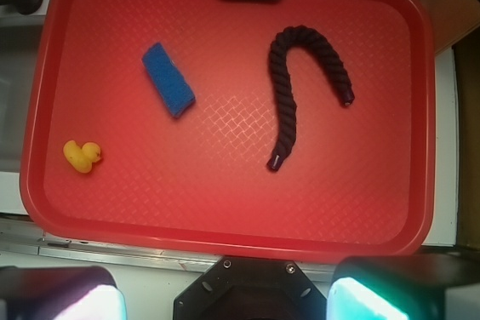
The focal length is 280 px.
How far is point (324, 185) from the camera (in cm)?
28.4
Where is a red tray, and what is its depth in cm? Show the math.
Location: (231, 225)
Endpoints: (28, 117), (433, 117)
Size in the image = 433 - 28 = 405 px
Real size ≈ 42.1 cm
Distance from the camera = focal length * real size / size in the image = 280 * 42.1 / 405 = 29.1 cm
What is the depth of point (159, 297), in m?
0.28
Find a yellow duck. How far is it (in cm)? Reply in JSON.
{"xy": [82, 157], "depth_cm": 26.6}
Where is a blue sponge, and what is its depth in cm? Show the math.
Location: (169, 80)
Endpoints: (149, 47), (185, 110)
Size in the image = sqrt((185 - 149)^2 + (110 - 47)^2) = 73 px
Real size ≈ 7.3 cm
Distance from the camera = focal length * real size / size in the image = 280 * 7.3 / 73 = 28.0 cm
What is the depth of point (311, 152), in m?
0.29
